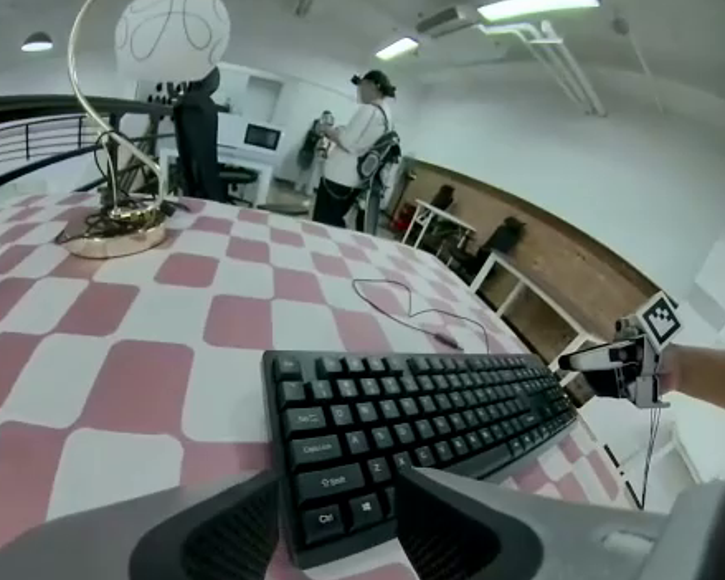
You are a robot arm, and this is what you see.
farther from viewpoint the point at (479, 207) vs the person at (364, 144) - The point at (479, 207).
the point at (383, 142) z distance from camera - 1.81 metres.
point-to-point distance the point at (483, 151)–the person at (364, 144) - 2.85 metres.
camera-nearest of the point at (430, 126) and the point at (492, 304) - The point at (492, 304).
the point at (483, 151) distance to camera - 3.66 metres.
